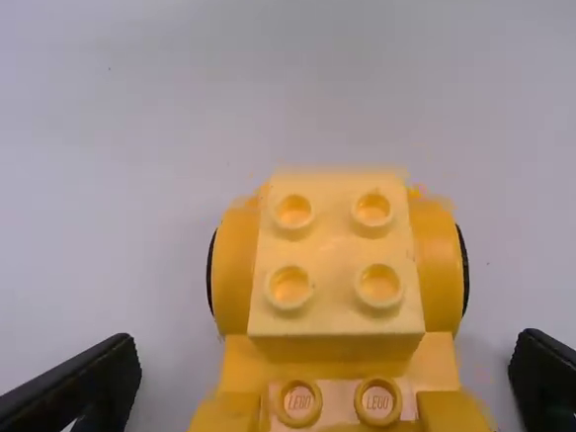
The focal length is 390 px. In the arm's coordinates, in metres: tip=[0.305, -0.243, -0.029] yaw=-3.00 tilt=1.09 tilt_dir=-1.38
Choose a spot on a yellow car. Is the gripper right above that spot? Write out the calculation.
Yellow car: at (337, 357)
Where the gripper would land: (326, 353)
Error right in the picture ≈ 0.004 m
Error up in the picture ≈ -0.007 m
Picture right, in the arm's axes = (cos(yaw), sin(yaw)) = (cos(-3.00), sin(-3.00)) = (-0.990, -0.141)
Picture up, in the arm's axes = (-sin(yaw), cos(yaw)) = (0.141, -0.990)
Move = error right × picture right + error up × picture up = 0.004 × (-0.990, -0.141) + (-0.007) × (0.141, -0.990) = (-0.005, 0.006) m
Goal = tip + move = (0.305, -0.243) + (-0.005, 0.006) = (0.300, -0.237) m
Length of the move = √((-0.005)² + 0.006²) = 0.008 m
Lined up (within 0.02 m)? 0.008 < 0.02, so yes
